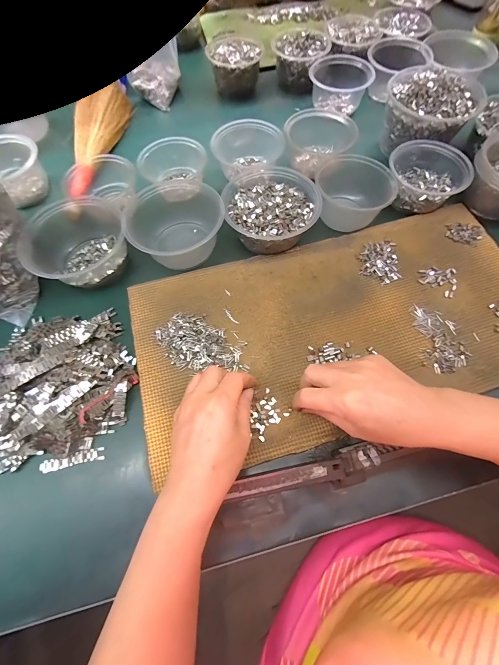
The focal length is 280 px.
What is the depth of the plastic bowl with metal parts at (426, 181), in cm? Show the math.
Endpoints: (389, 168), (474, 169)
Physical size ~ 12.8 cm
Size in the image = sqrt((474 - 389)**2 + (169 - 168)**2) = 85 px
Depth = focal length * physical size / size in the image = 280 * 12.8 / 85 = 42.2 cm
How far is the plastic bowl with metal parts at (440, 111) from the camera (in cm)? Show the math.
Endpoints: (385, 105), (485, 105)
Physical size ~ 16.7 cm
Size in the image = 485 - 385 = 100 px
Depth = focal length * physical size / size in the image = 280 * 16.7 / 100 = 46.8 cm
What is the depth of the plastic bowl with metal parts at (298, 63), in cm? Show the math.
Endpoints: (301, 28), (301, 94)
Physical size ~ 13.5 cm
Size in the image = 94 - 28 = 66 px
Depth = focal length * physical size / size in the image = 280 * 13.5 / 66 = 57.3 cm
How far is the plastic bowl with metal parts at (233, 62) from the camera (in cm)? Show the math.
Endpoints: (233, 34), (233, 98)
Physical size ~ 13.0 cm
Size in the image = 98 - 34 = 64 px
Depth = focal length * physical size / size in the image = 280 * 13.0 / 64 = 56.9 cm
